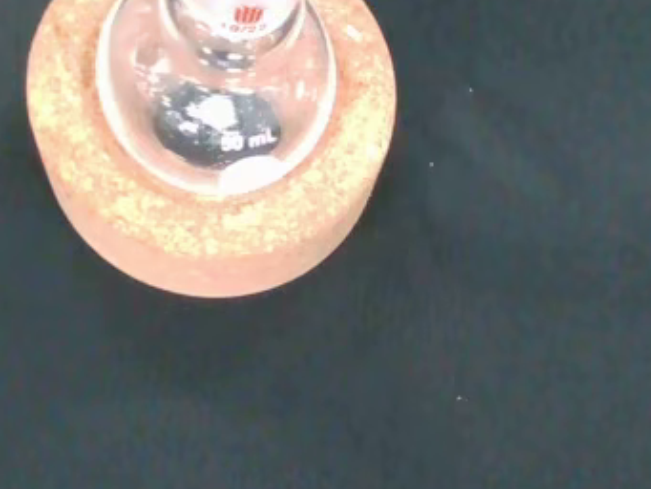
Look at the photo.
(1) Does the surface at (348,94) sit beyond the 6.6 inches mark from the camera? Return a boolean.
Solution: True
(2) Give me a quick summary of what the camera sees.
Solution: A clear 50 mL glass flask sits in a round cork ring on a dark surface, cut off by the top of the frame.
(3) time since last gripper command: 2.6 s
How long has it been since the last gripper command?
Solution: 2.6 s
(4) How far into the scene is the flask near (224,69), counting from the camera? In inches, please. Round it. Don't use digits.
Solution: Nine inches.
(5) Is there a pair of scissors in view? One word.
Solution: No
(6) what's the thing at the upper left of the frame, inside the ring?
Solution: A clear glass flask
